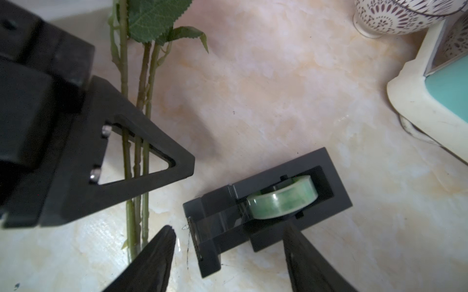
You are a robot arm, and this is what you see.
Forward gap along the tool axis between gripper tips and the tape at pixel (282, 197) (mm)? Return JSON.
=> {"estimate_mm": 16}
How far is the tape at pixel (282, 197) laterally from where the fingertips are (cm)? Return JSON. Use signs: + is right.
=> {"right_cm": 3.4}
